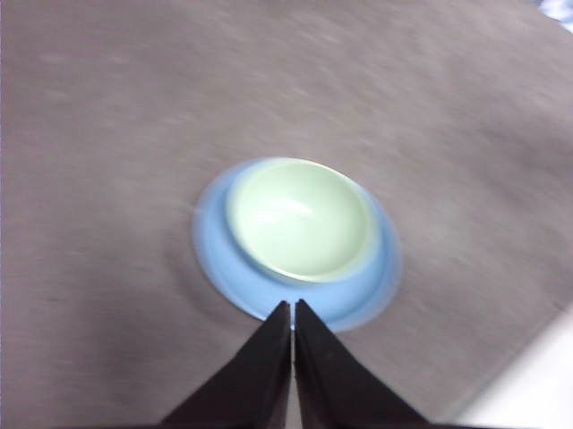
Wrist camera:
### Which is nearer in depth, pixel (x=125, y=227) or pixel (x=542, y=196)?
pixel (x=125, y=227)

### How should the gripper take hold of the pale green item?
Gently, by its rim.

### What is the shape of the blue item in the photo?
The blue item is round.

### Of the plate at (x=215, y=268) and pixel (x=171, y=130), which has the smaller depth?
plate at (x=215, y=268)

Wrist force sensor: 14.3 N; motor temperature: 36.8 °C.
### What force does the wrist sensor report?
The wrist sensor reports a force of 14.3 N.

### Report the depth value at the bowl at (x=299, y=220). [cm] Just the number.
43.8

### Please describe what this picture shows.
The picture shows a pale green bowl resting on a blue plate on a greyish-brown surface, with the dark tip of a gripper at the bottom edge.

